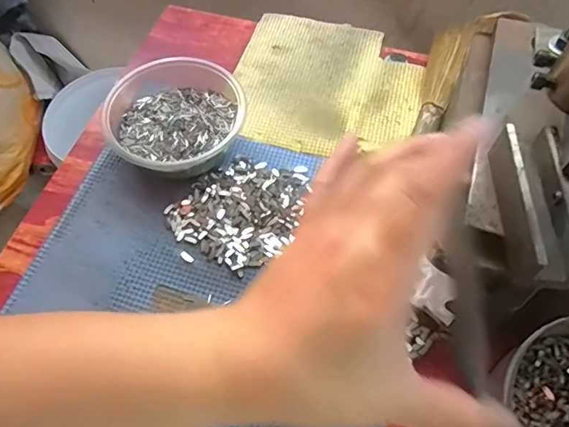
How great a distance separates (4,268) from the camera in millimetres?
360

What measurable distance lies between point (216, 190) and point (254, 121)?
86mm

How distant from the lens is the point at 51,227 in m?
0.374

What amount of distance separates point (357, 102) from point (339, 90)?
22 millimetres

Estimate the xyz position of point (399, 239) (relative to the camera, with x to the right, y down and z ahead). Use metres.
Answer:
(0.045, 0.010, 0.193)

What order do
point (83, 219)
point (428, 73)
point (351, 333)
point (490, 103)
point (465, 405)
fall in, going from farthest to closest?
point (428, 73)
point (83, 219)
point (490, 103)
point (465, 405)
point (351, 333)

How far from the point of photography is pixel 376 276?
0.190m

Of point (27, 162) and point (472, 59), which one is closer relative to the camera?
point (472, 59)

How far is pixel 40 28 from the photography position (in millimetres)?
1102

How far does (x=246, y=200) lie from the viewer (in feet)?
1.206

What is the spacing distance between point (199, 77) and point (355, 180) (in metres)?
0.349

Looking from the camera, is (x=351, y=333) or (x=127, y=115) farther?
(x=127, y=115)

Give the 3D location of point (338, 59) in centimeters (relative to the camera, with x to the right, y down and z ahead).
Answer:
(5.1, -15.3, 47.0)

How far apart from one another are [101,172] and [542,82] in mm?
329

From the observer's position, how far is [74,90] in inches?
39.41

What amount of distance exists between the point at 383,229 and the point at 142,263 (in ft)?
0.710

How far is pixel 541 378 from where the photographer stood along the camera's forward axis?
32.2 centimetres

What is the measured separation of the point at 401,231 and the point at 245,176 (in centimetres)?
20.7

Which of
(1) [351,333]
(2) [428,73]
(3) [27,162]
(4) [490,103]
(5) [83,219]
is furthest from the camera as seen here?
(3) [27,162]

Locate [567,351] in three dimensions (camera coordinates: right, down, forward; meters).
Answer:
(0.185, 0.091, 0.333)

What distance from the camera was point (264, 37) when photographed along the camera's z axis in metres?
0.485

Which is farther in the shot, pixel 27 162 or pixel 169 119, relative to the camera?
pixel 27 162

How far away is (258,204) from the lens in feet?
1.202
